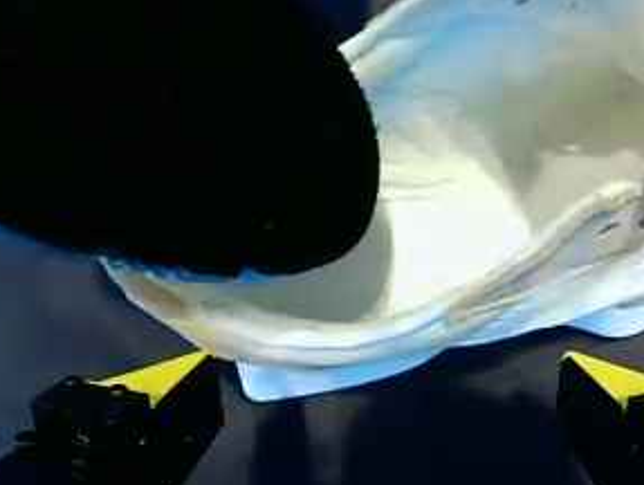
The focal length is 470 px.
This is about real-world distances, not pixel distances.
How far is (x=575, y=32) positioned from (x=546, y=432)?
0.15m

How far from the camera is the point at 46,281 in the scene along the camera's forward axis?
9.26 inches

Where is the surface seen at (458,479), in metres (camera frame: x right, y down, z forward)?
(0.050, 0.096, 0.166)

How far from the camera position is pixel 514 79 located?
0.13 metres

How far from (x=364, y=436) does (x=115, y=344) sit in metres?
0.12

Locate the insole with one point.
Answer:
(25, 41)

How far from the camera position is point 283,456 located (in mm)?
184

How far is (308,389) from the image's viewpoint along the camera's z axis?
18.1cm

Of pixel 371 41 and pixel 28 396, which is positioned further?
pixel 28 396

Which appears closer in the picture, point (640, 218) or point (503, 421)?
point (640, 218)

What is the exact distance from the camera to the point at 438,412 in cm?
17.6

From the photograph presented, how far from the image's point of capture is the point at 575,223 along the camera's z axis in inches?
3.03

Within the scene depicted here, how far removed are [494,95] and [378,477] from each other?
15.0 centimetres

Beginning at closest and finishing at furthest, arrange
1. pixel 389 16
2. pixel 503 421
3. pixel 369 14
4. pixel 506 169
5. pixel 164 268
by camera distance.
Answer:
1. pixel 164 268
2. pixel 389 16
3. pixel 506 169
4. pixel 503 421
5. pixel 369 14

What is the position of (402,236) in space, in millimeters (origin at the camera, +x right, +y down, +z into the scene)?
(27, -2, 156)

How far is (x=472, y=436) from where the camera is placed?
17.0 cm

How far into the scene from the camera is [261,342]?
110mm

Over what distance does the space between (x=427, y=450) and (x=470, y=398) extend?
0.089 feet
